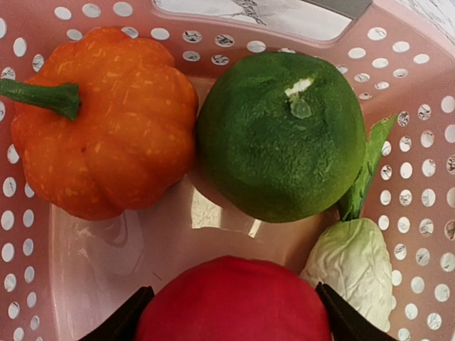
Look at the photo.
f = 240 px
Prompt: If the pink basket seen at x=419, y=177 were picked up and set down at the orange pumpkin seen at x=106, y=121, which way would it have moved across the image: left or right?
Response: left

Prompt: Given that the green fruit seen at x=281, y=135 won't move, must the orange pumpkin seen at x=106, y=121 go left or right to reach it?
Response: right

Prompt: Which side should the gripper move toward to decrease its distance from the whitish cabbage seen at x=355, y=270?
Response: right

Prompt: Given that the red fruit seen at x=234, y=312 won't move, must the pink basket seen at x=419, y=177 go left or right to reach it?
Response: left

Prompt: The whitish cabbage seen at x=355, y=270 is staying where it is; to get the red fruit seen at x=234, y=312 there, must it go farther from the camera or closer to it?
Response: farther

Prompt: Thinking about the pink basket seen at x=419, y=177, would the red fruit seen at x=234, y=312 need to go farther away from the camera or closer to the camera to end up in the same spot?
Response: farther

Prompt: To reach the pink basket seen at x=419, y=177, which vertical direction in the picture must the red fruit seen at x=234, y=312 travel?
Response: up

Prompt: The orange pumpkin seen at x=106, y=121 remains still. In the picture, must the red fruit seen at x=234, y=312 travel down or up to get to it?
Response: up

